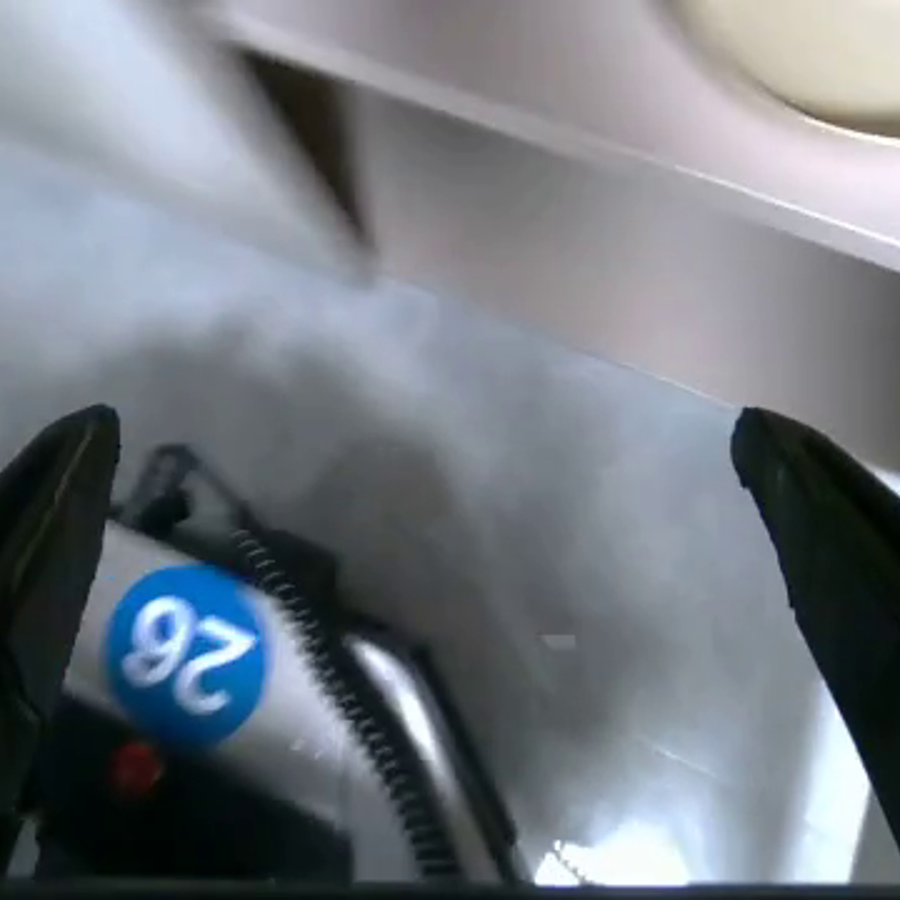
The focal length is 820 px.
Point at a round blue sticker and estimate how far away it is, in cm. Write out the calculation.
Pixel: (183, 646)
Edges: (173, 567), (198, 745)
Span in the image = sqrt((198 - 173)^2 + (745 - 567)^2) = 180 px
Real span ≈ 10.4 cm
Depth = focal length * real span / span in the image = 820 * 10.4 / 180 = 47.4 cm
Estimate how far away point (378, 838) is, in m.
0.443
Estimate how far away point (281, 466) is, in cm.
69.9
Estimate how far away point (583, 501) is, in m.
0.646
